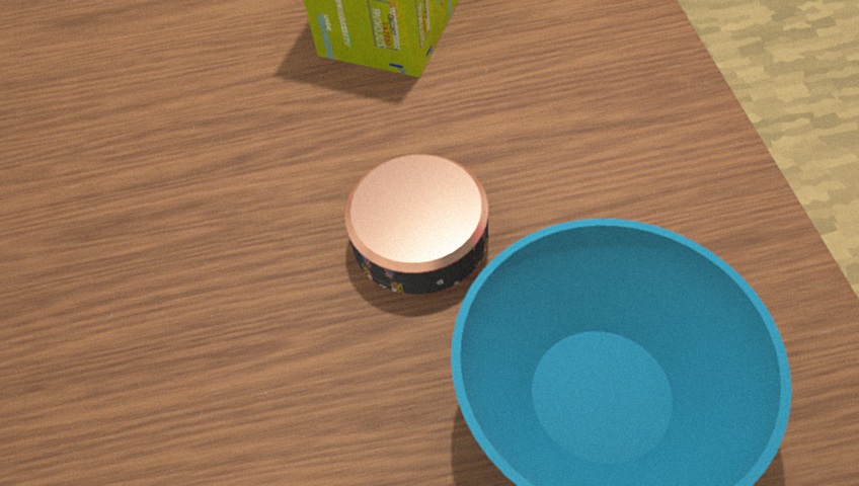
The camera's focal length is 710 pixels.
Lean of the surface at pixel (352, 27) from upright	0 deg
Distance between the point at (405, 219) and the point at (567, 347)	12 cm
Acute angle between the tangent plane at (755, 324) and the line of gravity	19 deg
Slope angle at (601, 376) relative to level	0 deg
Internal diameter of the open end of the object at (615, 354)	15 cm
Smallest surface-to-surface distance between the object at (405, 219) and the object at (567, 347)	3 cm
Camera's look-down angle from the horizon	57 deg
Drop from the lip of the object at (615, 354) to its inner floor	5 cm
